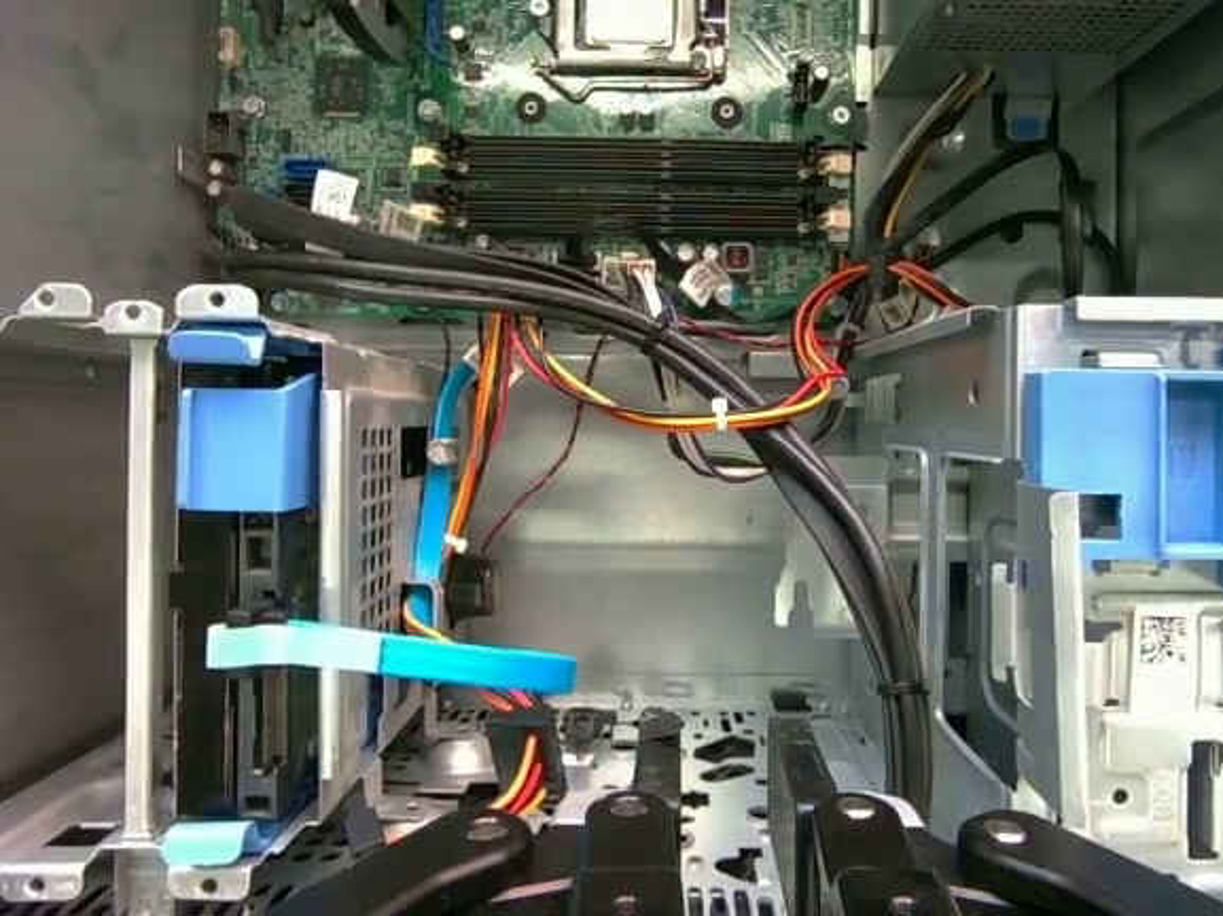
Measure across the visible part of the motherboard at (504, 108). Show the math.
Actual size ≈ 24.4 cm
Edges: (219, 108), (857, 108)
Size in the image = 857 - 219 = 638 px
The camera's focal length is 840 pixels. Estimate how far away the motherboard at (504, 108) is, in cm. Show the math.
Depth = focal length · actual size / size in the image = 840 · 24.4 / 638 = 32.1 cm
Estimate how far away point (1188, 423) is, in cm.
17.4
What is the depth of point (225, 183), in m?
0.312
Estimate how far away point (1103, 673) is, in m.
0.176
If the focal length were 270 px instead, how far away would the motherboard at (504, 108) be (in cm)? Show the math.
Depth = focal length · actual size / size in the image = 270 · 24.4 / 638 = 10.3 cm
